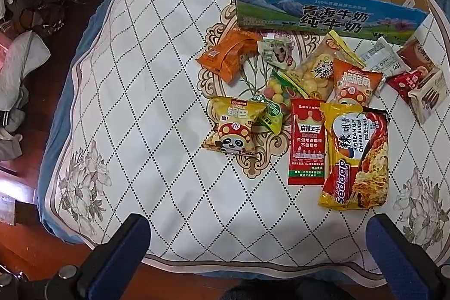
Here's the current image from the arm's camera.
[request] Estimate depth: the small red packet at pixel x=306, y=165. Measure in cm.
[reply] around 39.1 cm
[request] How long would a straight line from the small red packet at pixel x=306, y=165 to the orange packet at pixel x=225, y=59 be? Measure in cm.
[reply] around 20.6 cm
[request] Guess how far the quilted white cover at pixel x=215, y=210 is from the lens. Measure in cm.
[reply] around 38.7 cm
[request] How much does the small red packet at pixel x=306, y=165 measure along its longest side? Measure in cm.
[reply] around 13.1 cm
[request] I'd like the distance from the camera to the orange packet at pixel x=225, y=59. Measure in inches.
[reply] around 16.0 in
